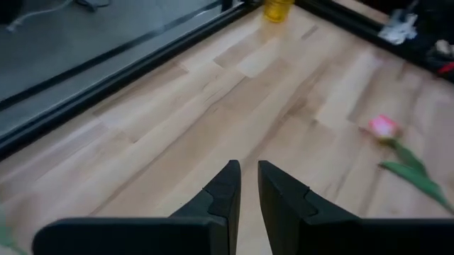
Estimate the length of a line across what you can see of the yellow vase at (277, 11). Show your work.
True size ≈ 5.7 cm
Edge pixels: (264, 11), (289, 11)
Size in the image = 289 − 264 = 25 px
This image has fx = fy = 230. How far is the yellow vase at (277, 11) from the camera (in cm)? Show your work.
Depth = focal length × true size ÷ size in the image = 230 × 5.7 ÷ 25 = 52.4 cm
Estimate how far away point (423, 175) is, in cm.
34.5
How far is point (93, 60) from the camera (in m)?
1.549
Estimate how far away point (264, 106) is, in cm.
39.4
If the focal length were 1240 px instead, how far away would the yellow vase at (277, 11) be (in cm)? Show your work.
Depth = focal length × true size ÷ size in the image = 1240 × 5.7 ÷ 25 = 282.7 cm
